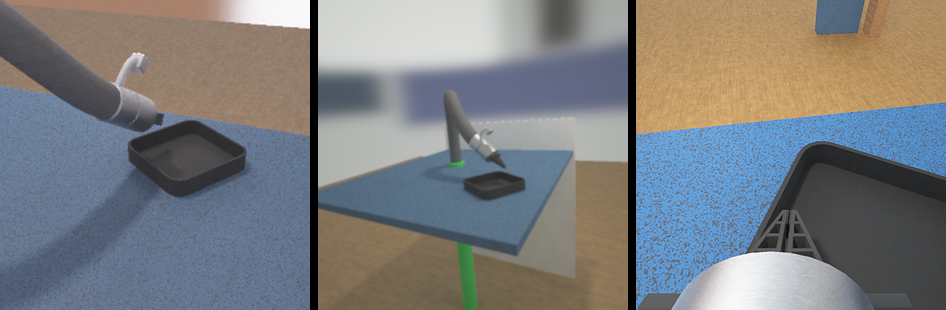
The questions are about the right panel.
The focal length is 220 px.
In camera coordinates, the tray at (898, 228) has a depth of 20.0 cm.
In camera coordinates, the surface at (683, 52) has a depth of 235.2 cm.
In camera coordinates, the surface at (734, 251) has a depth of 19.2 cm.
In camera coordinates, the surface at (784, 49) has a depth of 242.8 cm.
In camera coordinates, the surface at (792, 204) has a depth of 21.7 cm.
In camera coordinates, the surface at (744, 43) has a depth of 250.8 cm.
